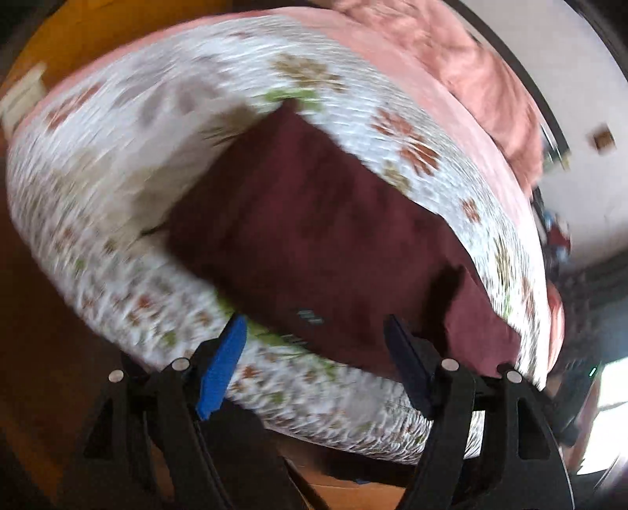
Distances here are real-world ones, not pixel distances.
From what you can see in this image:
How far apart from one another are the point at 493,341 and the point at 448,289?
0.470ft

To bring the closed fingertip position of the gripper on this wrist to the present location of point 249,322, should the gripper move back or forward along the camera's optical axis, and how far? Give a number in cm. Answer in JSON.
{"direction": "forward", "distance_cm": 4.9}

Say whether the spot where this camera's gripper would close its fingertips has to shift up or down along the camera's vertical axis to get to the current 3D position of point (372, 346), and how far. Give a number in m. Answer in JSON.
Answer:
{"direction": "down", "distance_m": 0.043}

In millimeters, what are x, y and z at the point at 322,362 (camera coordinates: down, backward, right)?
(91, -197, 6)

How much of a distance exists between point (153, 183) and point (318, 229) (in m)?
0.156

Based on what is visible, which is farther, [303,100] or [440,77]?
[440,77]

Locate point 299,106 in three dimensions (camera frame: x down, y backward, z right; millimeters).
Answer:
(-204, -278, -21)

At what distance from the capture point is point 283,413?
0.173m

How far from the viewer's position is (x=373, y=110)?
1.193 ft

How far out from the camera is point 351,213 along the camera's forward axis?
23.8cm

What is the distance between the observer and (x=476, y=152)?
649 mm

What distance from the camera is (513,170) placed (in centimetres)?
103.1

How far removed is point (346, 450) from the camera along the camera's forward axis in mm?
207

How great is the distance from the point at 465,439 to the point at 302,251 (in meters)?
0.160

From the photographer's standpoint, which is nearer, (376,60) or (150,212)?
(150,212)

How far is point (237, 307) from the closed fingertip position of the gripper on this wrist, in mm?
75

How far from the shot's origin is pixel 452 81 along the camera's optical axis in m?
0.786

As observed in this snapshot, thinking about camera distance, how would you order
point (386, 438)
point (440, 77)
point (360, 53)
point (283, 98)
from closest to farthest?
1. point (386, 438)
2. point (283, 98)
3. point (360, 53)
4. point (440, 77)

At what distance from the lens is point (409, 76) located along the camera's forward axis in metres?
0.595

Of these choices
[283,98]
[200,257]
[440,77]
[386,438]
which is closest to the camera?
[200,257]

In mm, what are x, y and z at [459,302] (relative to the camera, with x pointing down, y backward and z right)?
(56, -259, 179)

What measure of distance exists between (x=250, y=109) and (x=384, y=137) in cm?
21.8

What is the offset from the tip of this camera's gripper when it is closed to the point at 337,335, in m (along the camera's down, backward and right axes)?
(0.027, -0.056, 0.018)

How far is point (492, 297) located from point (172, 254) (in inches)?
20.55

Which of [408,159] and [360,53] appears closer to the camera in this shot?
[408,159]

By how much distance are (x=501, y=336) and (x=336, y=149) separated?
14.91 inches

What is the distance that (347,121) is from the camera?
0.314 meters
